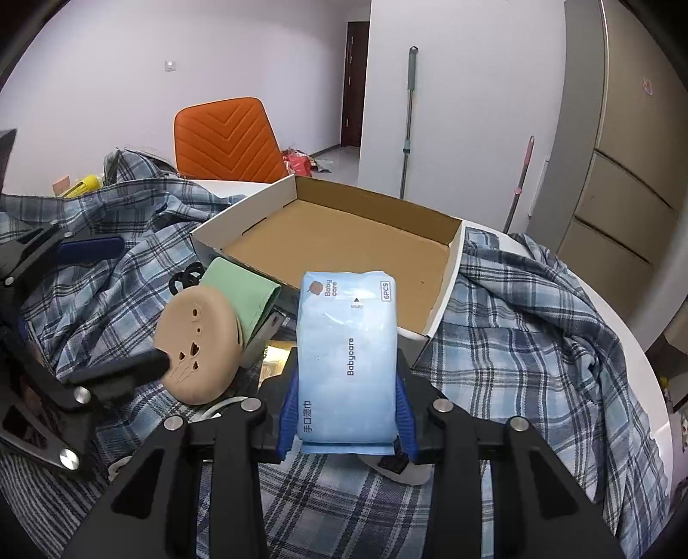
1. Could you estimate how far the plaid shirt is from the camera (inches)? No need to be exact.
Its depth is about 8 in.
2. If I'm looking through this camera, how far away is the cardboard box at [299, 225] (inches)? No need to be exact.
Roughly 13 in from the viewpoint.
3. How far is the plaid shirt at [521, 342] away from the green cloth at [252, 293] (inches)? No need to be exact.
Roughly 9 in.
